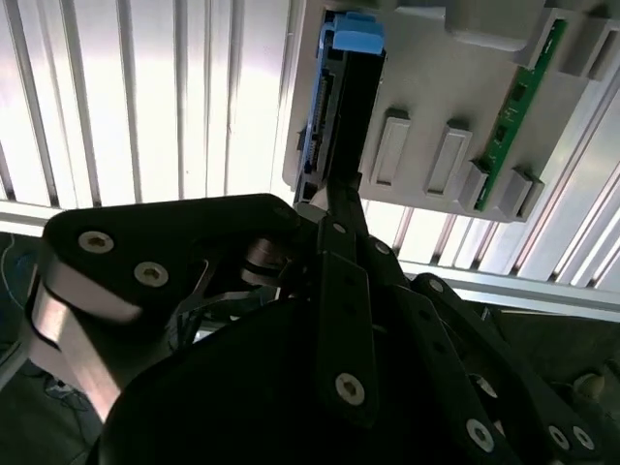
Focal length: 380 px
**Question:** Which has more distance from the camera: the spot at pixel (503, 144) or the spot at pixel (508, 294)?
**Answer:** spot at pixel (508, 294)

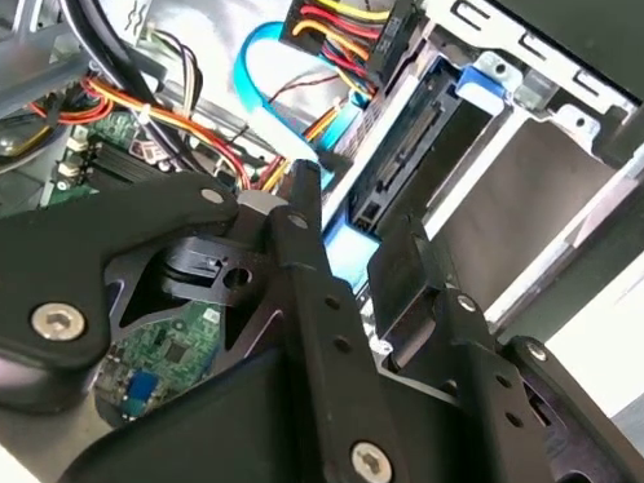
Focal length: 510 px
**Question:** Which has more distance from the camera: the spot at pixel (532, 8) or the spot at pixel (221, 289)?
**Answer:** spot at pixel (532, 8)

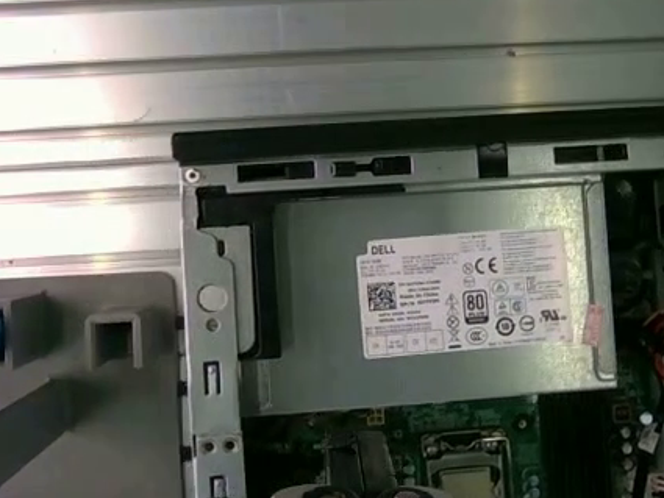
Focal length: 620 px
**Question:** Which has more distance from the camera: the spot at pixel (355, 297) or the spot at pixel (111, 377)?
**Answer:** spot at pixel (111, 377)

